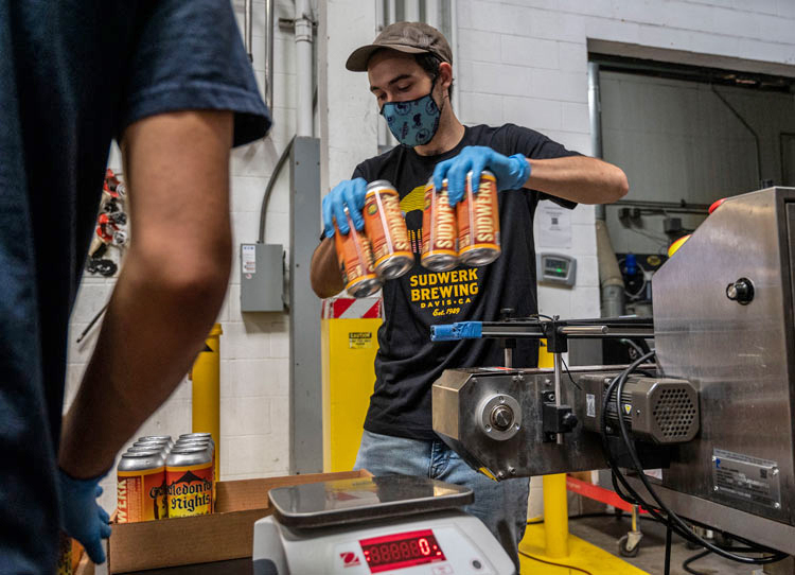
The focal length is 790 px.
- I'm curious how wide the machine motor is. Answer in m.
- About 0.09 metres.
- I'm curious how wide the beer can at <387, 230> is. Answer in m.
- About 0.06 metres.
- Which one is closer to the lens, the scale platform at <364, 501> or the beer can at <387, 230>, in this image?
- The scale platform is nearer.
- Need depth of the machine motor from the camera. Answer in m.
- Somewhere near 1.12 metres.
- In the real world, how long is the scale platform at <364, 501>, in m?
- Around 0.25 metres long.
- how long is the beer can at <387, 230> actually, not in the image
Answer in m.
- Best guess, 0.15 metres.
